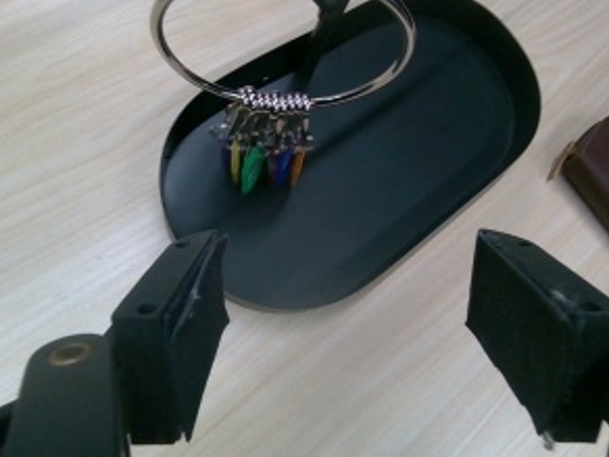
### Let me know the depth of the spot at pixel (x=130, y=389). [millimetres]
Approximately 71 mm

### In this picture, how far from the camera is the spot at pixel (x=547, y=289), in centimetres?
Approximately 7.6 cm

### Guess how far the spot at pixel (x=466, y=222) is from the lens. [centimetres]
Approximately 32.5 cm

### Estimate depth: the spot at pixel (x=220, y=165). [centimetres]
Approximately 28.9 cm

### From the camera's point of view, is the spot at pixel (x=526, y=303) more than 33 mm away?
Yep

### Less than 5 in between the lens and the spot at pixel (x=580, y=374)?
Yep

